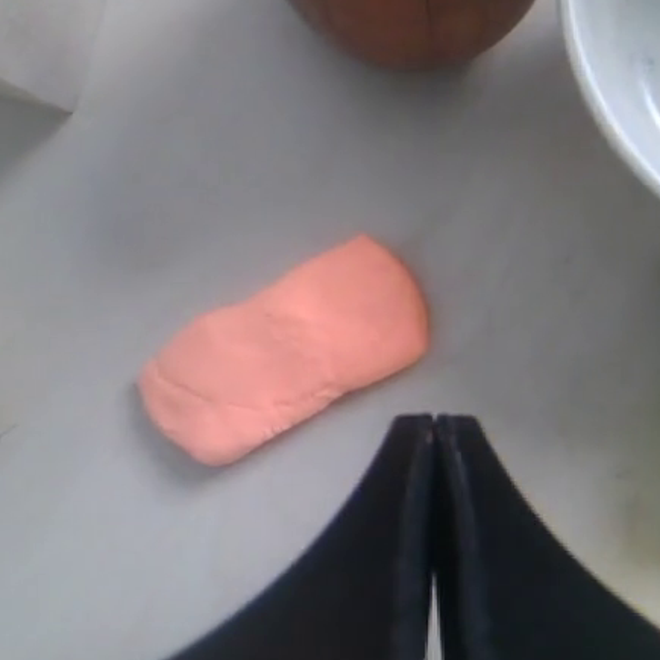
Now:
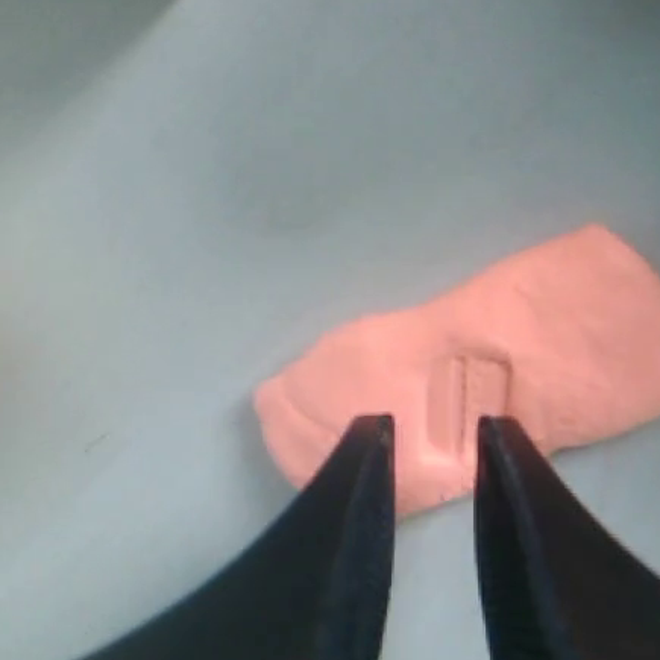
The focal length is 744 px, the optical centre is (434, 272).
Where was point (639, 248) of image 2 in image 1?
[395, 250]
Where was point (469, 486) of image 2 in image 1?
[290, 420]
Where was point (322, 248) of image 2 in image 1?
[181, 269]
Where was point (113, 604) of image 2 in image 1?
[33, 553]
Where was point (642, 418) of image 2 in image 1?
[404, 361]
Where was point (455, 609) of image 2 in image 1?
[292, 520]
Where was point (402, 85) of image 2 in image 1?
[230, 156]
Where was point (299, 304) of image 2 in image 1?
[166, 310]
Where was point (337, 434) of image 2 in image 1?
[195, 394]
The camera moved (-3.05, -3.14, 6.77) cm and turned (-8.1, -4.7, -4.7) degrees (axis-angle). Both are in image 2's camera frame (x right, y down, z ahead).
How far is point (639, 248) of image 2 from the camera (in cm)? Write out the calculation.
In image 1: (395, 250)
Lens distortion: small
Without the rotation = (395, 250) rotated by (8.1, 4.7, 4.7) degrees = (462, 143)
Disparity in x = 462 - 639 = -177 px
Pixels from centre = 462 - 434 = 28 px
Depth = (focal length · move right - pixels from centre · move ahead) / disparity = (744 · (-3.05) - 28 · 6.77) / (-177) = (-2269.2 - 189.56) / (-177) = -2458.76 / (-177) = 13.9 cm
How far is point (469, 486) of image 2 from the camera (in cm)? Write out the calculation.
In image 1: (290, 420)
Lens distortion: small
Without the rotation = (290, 420) rotated by (8.1, 4.7, 4.7) degrees = (347, 302)
Disparity in y = 302 - 486 = -184 px
Pixels from centre = 302 - 272 = 30 px
Depth = (focal length · move down - pixels from centre · move ahead) / disparity = (744 · (-3.14) - 30 · 6.77) / (-184) = (-2336.16 - 203.1) / (-184) = -2539.26 / (-184) = 13.8 cm
